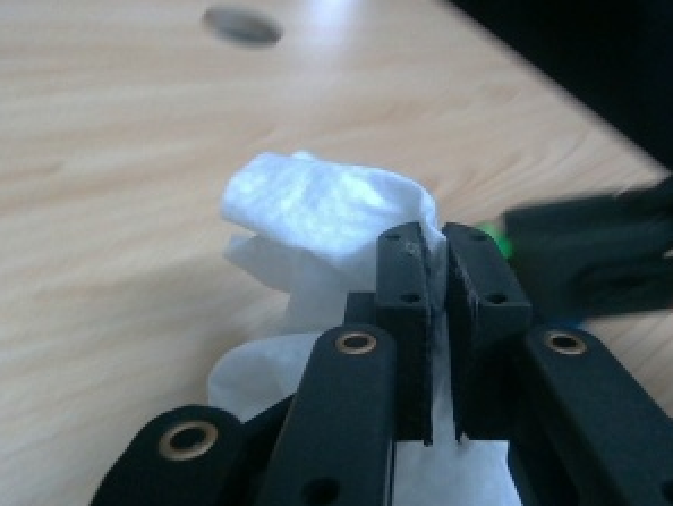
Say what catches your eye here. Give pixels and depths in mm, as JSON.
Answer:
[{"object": "white wipe", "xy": [322, 218], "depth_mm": 91}]

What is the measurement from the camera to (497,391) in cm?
7.2

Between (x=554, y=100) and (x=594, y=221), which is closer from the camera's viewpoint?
(x=594, y=221)

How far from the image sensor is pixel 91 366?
0.506ft

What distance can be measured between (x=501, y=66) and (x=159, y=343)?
1.224ft

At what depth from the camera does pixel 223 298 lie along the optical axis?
182 millimetres

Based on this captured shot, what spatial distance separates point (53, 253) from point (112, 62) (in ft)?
0.420

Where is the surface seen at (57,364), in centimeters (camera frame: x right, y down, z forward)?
(-8.1, 3.3, 15.2)

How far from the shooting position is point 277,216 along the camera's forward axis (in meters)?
0.093

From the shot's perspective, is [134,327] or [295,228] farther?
[134,327]

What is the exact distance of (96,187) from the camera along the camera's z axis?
20.1 cm

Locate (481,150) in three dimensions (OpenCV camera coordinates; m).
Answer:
(0.093, -0.065, 0.307)

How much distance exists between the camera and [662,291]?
117 millimetres

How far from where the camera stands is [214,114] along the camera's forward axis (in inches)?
9.99

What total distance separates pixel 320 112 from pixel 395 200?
0.206 m

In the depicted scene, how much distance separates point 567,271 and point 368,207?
57 millimetres

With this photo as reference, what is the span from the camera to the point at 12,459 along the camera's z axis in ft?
0.437

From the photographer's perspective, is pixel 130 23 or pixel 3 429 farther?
pixel 130 23
